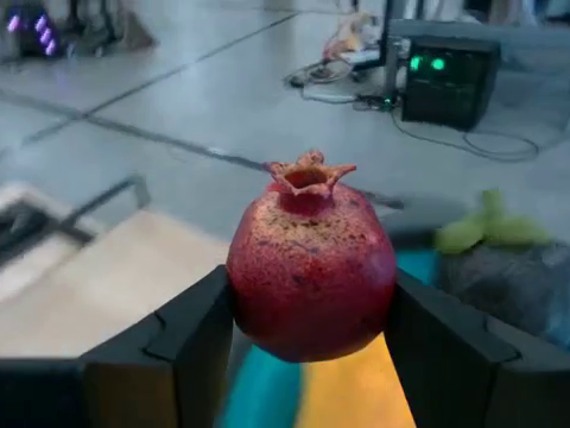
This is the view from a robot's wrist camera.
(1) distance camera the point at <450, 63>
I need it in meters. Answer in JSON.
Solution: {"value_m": 2.36}
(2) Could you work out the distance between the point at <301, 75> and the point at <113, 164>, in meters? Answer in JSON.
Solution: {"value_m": 1.75}
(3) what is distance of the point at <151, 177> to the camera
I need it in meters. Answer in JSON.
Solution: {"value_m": 2.10}
